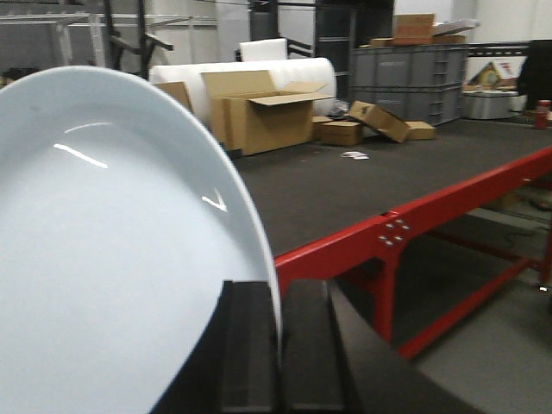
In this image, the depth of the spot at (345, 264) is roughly 43.3 inches.
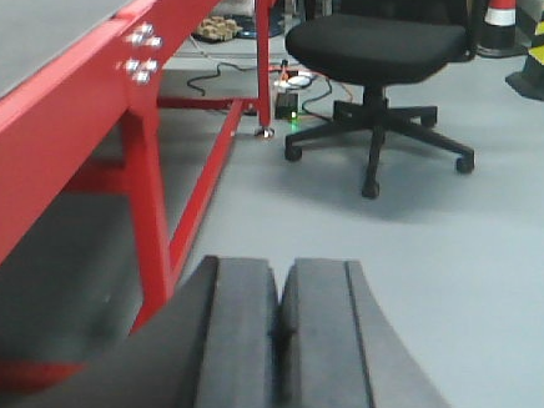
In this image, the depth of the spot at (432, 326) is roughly 54.4 inches.
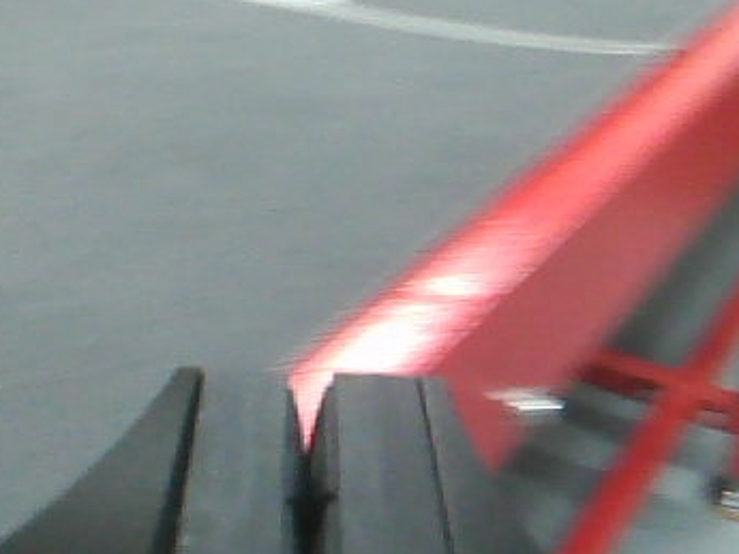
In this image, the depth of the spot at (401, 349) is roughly 13.2 inches.
